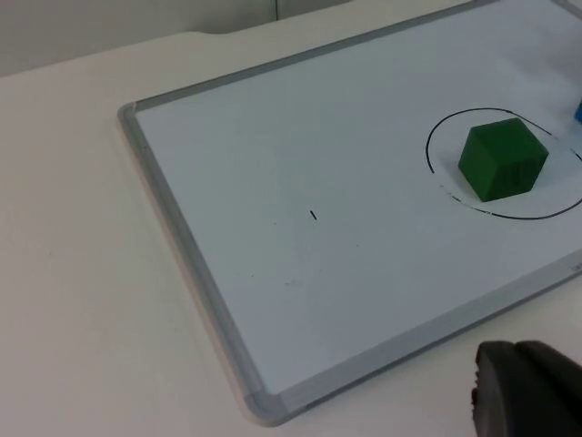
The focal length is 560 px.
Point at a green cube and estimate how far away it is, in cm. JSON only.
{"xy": [504, 157], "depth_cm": 47.9}
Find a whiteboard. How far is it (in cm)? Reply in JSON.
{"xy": [340, 245], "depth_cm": 48.4}
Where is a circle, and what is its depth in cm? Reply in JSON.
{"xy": [555, 196], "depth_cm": 51.4}
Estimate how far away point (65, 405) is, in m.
0.399
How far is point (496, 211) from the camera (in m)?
0.505
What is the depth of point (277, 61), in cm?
66.9
